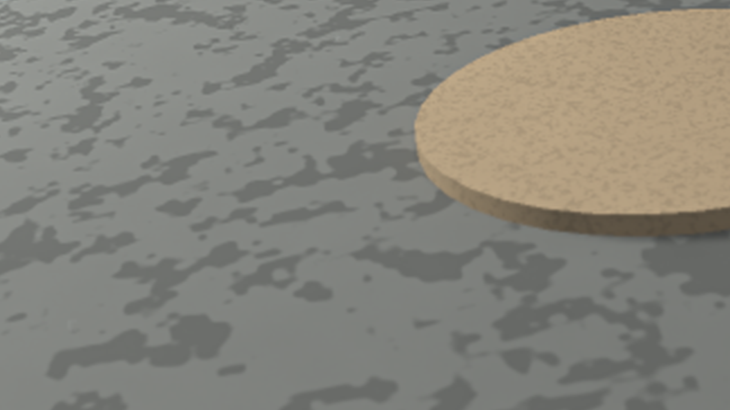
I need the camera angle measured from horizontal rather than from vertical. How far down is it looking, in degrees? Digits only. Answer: 25
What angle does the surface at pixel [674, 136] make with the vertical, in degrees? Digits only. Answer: 90
